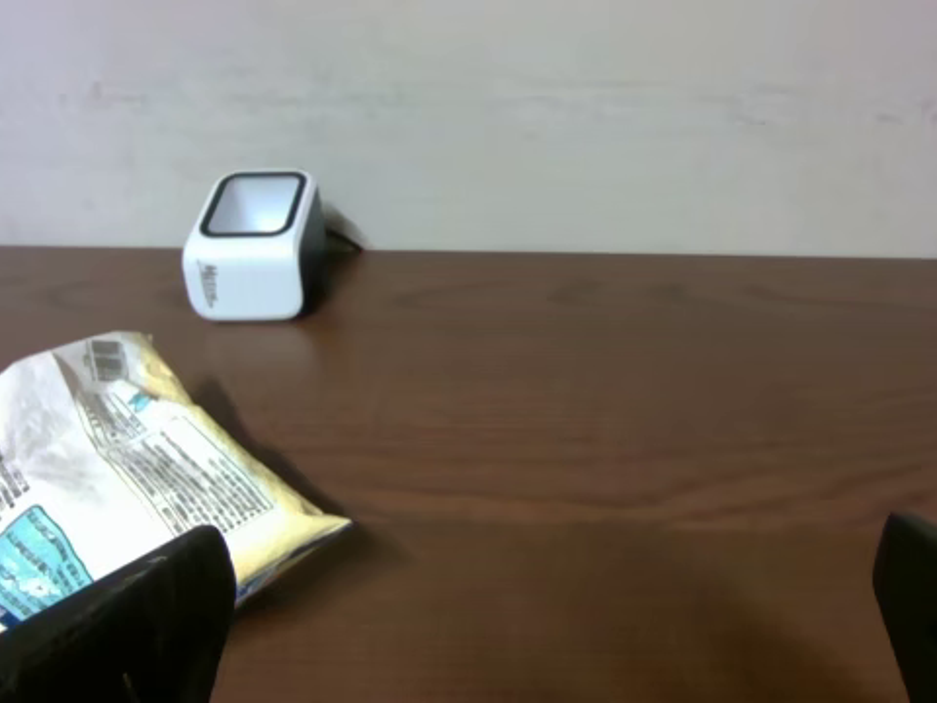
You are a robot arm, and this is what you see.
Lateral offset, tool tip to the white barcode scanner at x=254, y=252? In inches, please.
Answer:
8.4 in to the left, more or less.
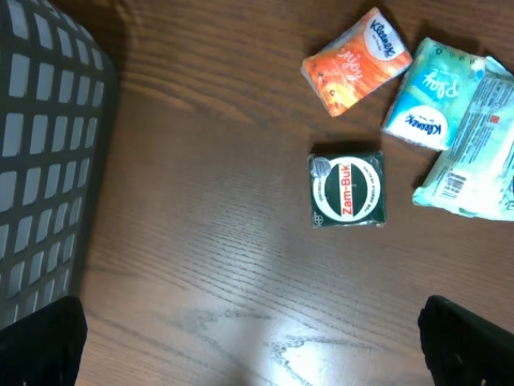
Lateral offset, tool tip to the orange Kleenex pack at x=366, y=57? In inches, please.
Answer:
3.6 in to the right, more or less.
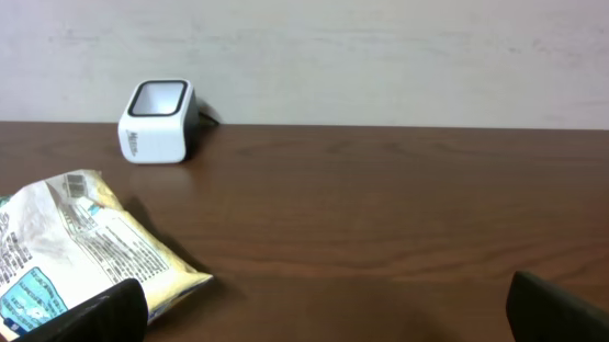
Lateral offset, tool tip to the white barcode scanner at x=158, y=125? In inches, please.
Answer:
8.4 in to the left, more or less.
